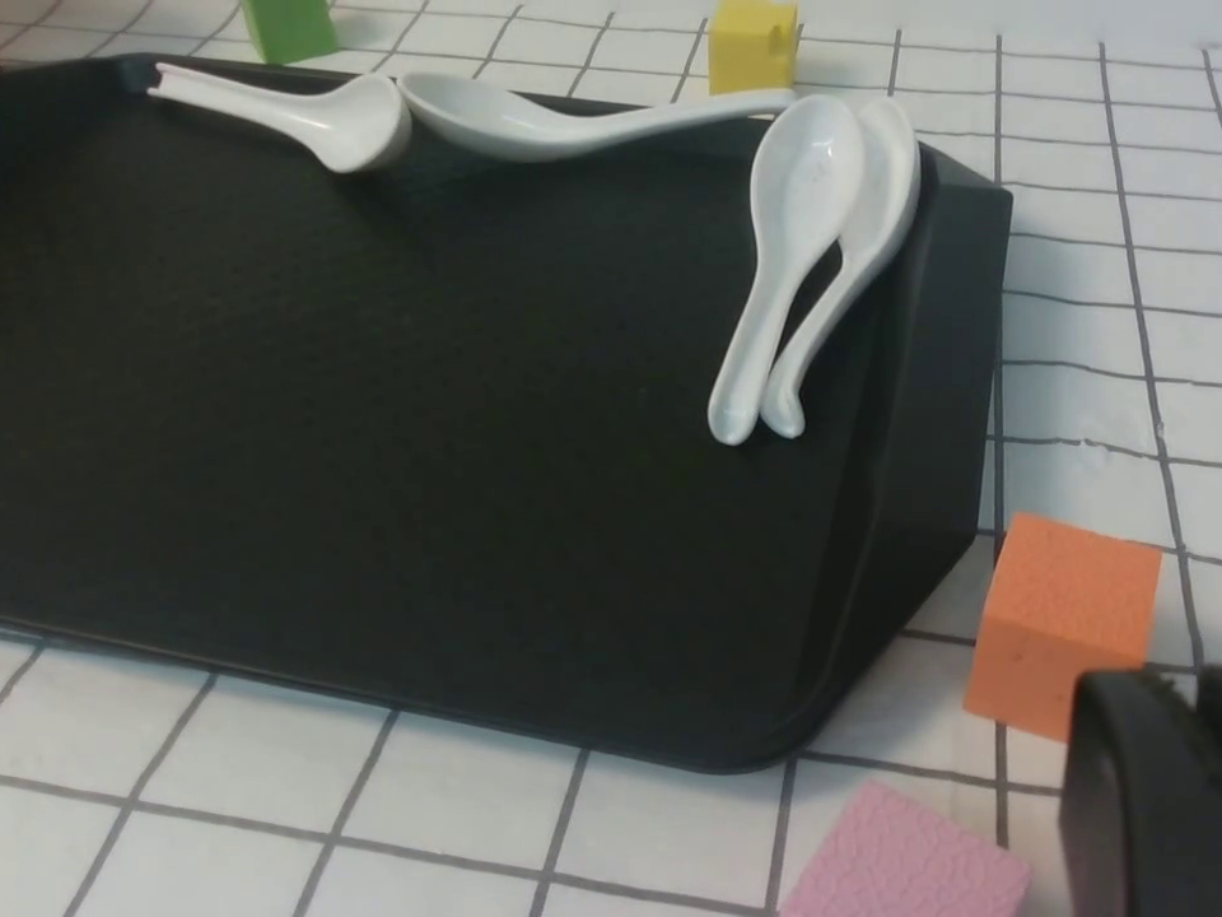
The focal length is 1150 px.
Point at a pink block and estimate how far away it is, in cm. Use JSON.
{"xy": [904, 860], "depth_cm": 21.8}
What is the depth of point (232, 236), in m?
0.438
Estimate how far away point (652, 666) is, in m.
0.293
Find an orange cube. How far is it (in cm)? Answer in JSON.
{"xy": [1057, 617], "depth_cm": 26.2}
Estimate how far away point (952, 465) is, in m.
0.307
